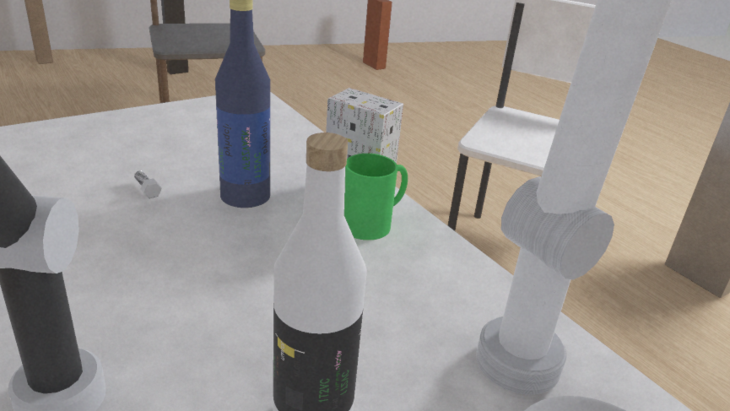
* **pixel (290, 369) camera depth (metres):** 0.526
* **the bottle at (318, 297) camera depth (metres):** 0.480
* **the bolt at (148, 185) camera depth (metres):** 0.923
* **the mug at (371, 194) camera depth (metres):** 0.848
